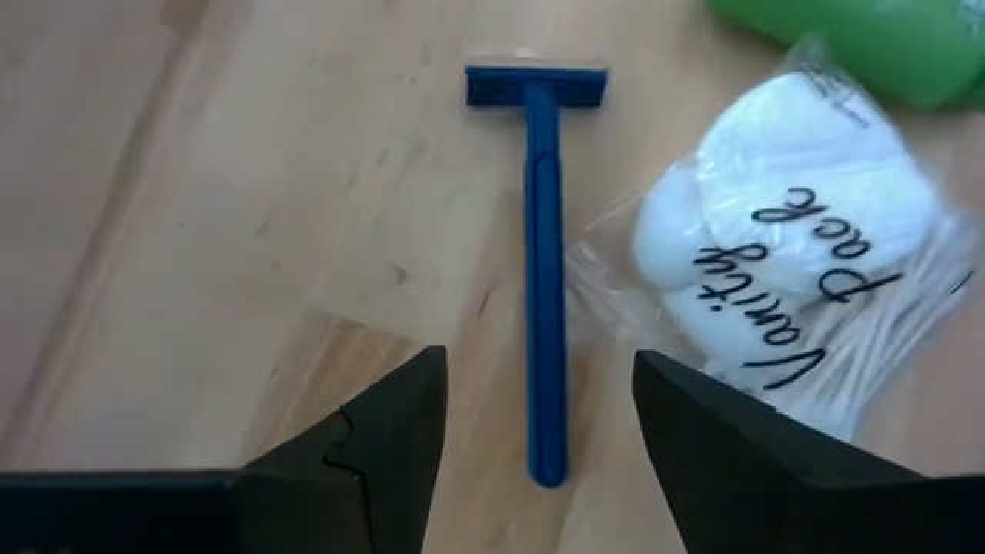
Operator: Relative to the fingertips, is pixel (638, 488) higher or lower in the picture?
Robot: Pixel (638, 488) is lower in the picture.
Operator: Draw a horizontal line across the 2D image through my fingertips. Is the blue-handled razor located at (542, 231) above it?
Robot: Yes.
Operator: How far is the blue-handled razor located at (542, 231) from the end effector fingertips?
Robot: Close to 1.5in.
